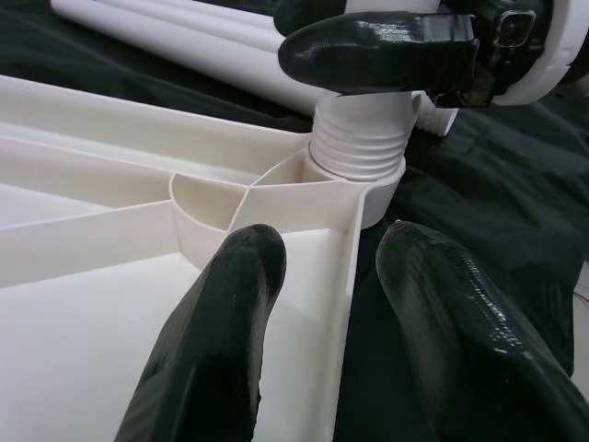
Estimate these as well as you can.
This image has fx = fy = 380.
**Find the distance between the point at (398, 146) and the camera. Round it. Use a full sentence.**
The camera's distance to the point at (398, 146) comes out to 19 centimeters.

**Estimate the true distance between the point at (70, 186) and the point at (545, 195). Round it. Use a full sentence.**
As the crow flies, the point at (70, 186) to the point at (545, 195) is 28 centimeters.

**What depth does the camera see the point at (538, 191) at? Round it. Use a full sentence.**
From the viewpoint of this photo, the point at (538, 191) is 24 centimeters away.

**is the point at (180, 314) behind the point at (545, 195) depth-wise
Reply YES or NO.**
NO

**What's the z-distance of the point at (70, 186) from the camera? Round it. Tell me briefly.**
The camera depth at the point at (70, 186) is 19 centimeters.

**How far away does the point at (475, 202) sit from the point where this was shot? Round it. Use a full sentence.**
The distance from the camera to the point at (475, 202) is 23 centimeters.

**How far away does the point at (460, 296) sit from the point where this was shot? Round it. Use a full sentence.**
From the viewpoint of this photo, the point at (460, 296) is 6 centimeters away.

